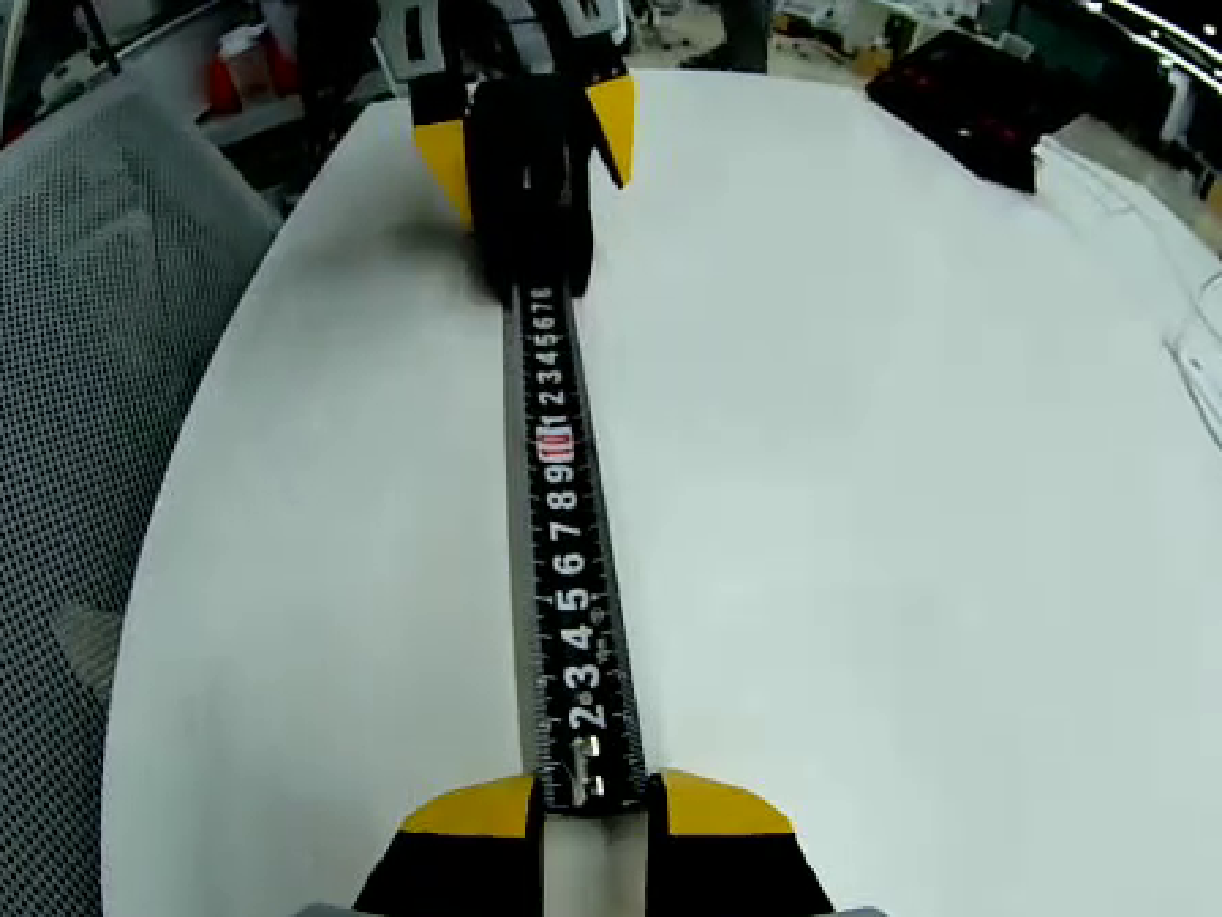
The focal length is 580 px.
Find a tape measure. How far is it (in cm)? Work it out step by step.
Location: (564, 559)
Edge pixels: (513, 558), (610, 543)
Span in the image = sqrt((610 - 513)**2 + (558 - 543)**2) = 98 px
Actual span ~ 2.6 cm
Depth = focal length * actual span / span in the image = 580 * 2.6 / 98 = 15.4 cm
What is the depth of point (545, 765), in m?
0.114
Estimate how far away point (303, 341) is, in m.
0.208
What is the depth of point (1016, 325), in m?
0.208
